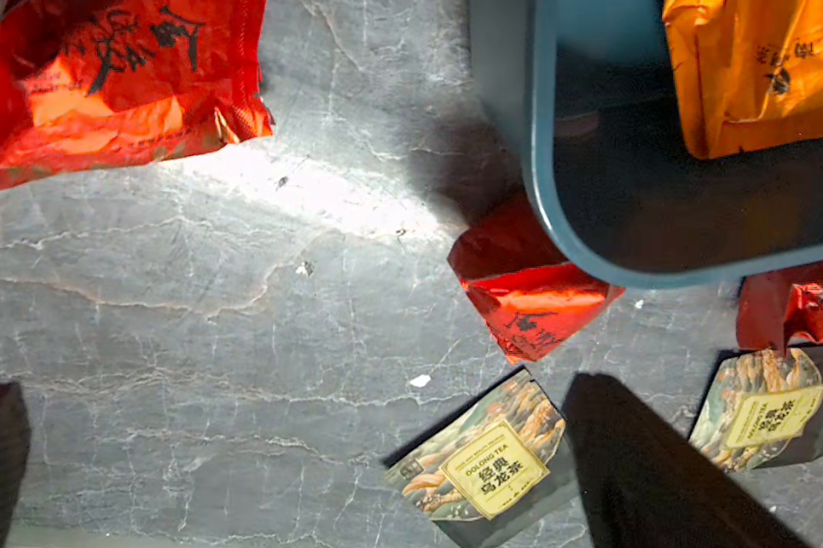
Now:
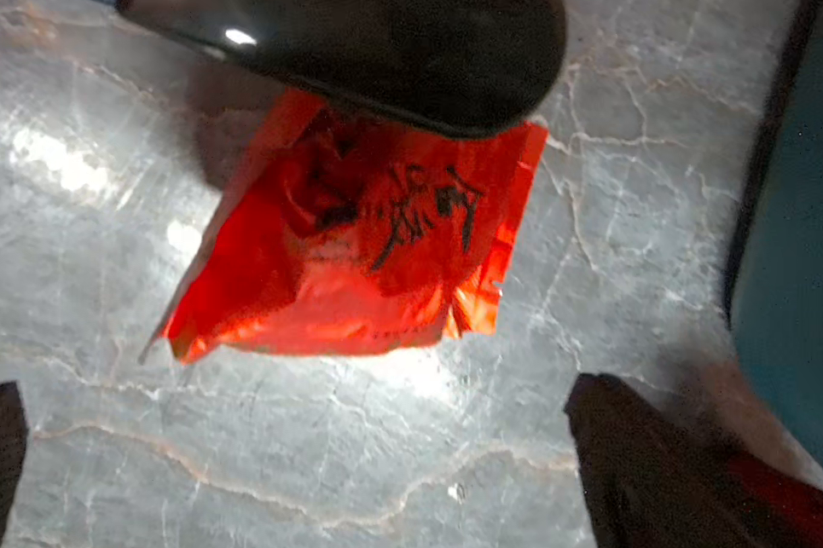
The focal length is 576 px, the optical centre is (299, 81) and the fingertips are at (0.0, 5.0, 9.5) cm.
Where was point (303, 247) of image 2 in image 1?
[24, 85]
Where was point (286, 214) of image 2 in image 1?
[12, 65]
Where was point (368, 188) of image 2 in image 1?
[67, 33]
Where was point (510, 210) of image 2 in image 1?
[246, 34]
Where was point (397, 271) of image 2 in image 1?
[123, 92]
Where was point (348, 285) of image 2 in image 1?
[76, 107]
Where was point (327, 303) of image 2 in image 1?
[65, 124]
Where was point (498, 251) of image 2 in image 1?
[244, 67]
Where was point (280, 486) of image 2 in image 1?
[162, 294]
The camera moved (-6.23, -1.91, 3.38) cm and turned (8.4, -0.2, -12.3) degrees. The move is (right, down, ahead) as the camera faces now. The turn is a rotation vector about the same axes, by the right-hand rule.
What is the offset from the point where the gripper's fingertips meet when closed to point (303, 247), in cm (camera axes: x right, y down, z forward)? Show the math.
Match in image 1: (24, 85)
Lens distortion: small
Corrected for the turn = (24, 85) rotated by (-8.4, 0.2, 12.3) degrees = (22, 110)
Shift in x = 22 - 303 = -281 px
Pixels from centre = 22 - 299 = -277 px
Depth = (focal length * move right - pixels from centre * move ahead) / shift = (576 * (-6.23) - (-277) * 3.38) / (-281) = (-3588.48 - (-936.26)) / (-281) = -2652.22 / (-281) = 9.4 cm
Right of the camera: about 0.1 cm
Down from the camera: about 2.5 cm
From the fingertips = (right, down, depth) - fingertips = (0.1, 2.5, 9.4) - (0.0, 5.0, 9.5) = (0.1, -2.5, -0.1) cm
Between the fingers? no
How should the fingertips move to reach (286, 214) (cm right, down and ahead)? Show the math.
Match in image 1: (12, 65)
Lens distortion: small
Corrected for the turn = (12, 65) rotated by (-8.4, 0.2, 12.3) degrees = (16, 88)
Shift in x = 16 - 286 = -270 px
Pixels from centre = 16 - 299 = -283 px
Depth = (focal length * move right - pixels from centre * move ahead) / shift = (576 * (-6.23) - (-283) * 3.38) / (-270) = (-3588.48 - (-956.54)) / (-270) = -2631.94 / (-270) = 9.7 cm
Right of the camera = (x - centre x) * depth / focal length = (286 - 299) * 9.7 / 576 = -0.2 cm
Down from the camera = (y - centre y) * depth / focal length = (214 - 81) * 9.7 / 576 = 2.2 cm
From the fingertips = (right, down, depth) - fingertips = (-0.2, 2.2, 9.7) - (0.0, 5.0, 9.5) = (-0.2, -2.8, 0.2) cm
Between the fingers? no
